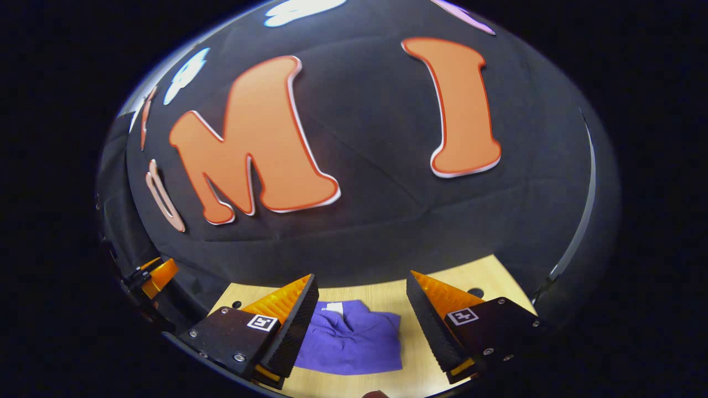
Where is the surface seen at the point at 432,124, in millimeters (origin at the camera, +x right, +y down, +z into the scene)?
(120, -140, 229)

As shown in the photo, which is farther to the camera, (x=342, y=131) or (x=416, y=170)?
(x=416, y=170)

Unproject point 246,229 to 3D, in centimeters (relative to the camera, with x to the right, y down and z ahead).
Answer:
(-24.9, 6.7, 35.2)

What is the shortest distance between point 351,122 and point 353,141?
0.109ft

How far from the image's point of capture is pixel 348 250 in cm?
39.4

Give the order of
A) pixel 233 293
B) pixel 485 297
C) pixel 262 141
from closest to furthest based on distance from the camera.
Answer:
pixel 262 141, pixel 485 297, pixel 233 293

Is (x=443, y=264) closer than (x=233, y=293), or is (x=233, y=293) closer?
(x=443, y=264)

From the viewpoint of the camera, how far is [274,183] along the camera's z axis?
0.917ft

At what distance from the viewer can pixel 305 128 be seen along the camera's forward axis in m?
0.231

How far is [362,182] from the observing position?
0.935ft

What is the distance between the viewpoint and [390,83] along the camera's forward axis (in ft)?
0.645

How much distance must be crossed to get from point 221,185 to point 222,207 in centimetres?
6.5

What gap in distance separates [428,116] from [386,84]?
8.4 cm

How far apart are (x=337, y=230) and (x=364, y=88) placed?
0.959ft

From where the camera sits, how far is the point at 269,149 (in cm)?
24.6

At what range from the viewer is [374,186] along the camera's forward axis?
290 mm

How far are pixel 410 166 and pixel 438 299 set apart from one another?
23.2cm

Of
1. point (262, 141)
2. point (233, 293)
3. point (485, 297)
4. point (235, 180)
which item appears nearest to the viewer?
point (262, 141)

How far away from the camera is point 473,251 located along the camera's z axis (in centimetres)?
43.7

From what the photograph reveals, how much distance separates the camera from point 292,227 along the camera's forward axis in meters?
0.344

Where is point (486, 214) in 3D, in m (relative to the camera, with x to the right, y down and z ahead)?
(0.315, 0.028, 0.339)

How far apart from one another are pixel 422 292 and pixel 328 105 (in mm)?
268

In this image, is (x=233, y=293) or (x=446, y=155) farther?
(x=233, y=293)
